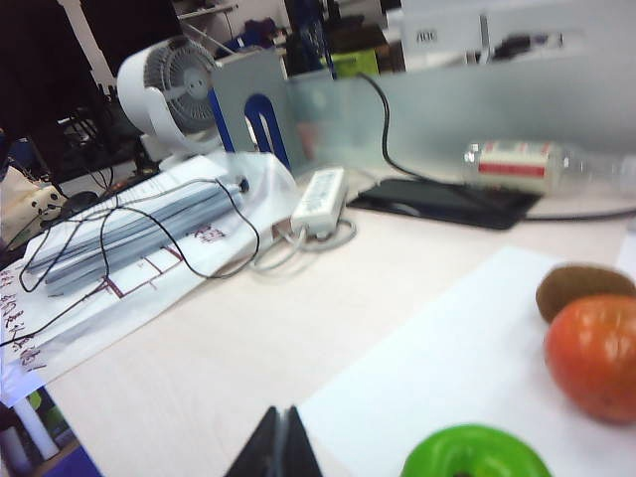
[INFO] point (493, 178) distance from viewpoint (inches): 23.3
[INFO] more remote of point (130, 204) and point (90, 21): point (90, 21)
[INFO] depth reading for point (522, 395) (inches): 12.9
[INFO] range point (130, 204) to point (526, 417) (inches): 24.9
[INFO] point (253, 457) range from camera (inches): 3.2
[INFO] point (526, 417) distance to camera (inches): 12.3
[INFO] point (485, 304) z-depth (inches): 16.7
